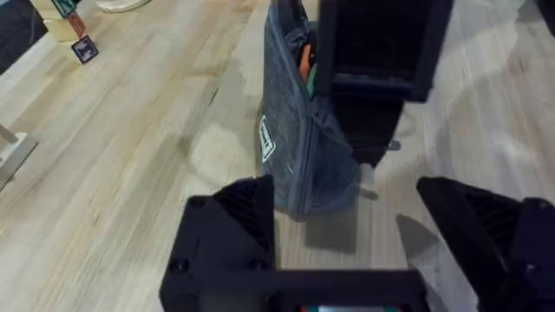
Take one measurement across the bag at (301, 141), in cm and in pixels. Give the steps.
Real span ≈ 15.9 cm
Opposite edges: (265, 26), (323, 209)
Span in pixels = √((323 − 265)² + (209 − 26)²) = 192 px
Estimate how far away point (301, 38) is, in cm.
34.5
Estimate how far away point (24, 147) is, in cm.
33.4
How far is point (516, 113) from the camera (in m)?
0.310
